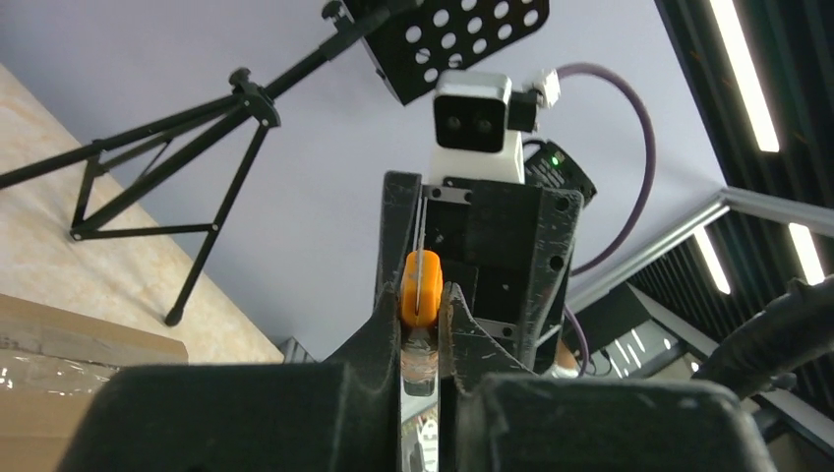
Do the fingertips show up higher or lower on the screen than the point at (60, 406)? Higher.
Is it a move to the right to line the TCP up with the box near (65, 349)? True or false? False.
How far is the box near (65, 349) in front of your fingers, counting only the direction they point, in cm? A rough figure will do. 4
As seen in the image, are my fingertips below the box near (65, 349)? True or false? False.
